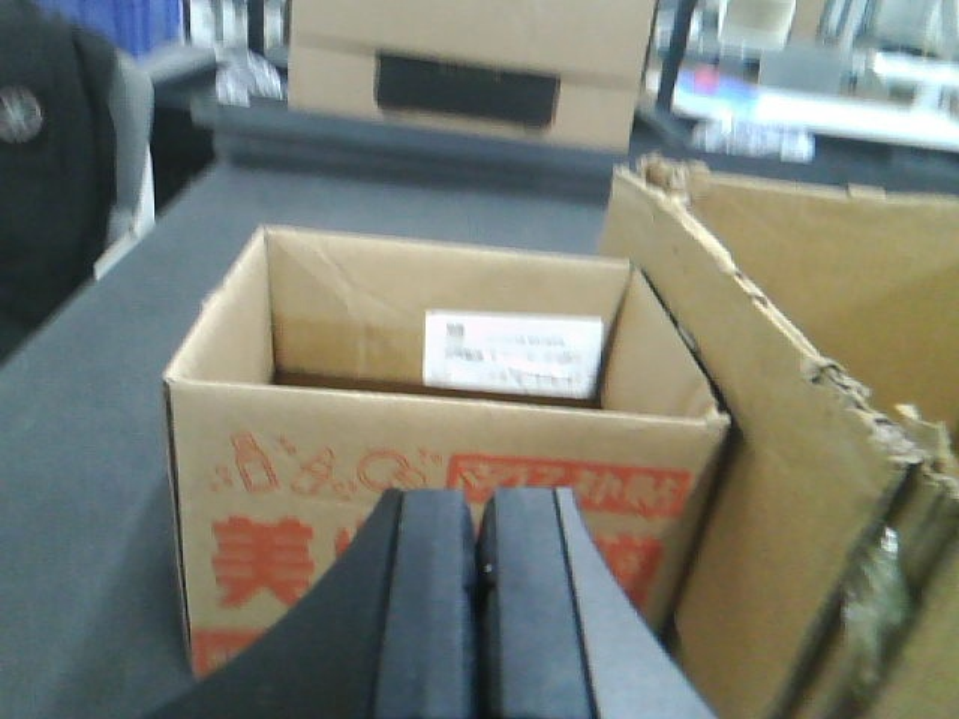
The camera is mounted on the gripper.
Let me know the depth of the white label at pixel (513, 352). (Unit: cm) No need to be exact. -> The white label at pixel (513, 352) sits about 40 centimetres away.
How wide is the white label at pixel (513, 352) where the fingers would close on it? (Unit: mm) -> I'd estimate 47 millimetres.
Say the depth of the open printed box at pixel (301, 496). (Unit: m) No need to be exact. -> Estimated at 0.27 metres.
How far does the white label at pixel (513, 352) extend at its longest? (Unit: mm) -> It's about 97 millimetres long.
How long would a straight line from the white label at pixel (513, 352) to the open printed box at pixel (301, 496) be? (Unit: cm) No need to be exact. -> Roughly 17 centimetres in a straight line.
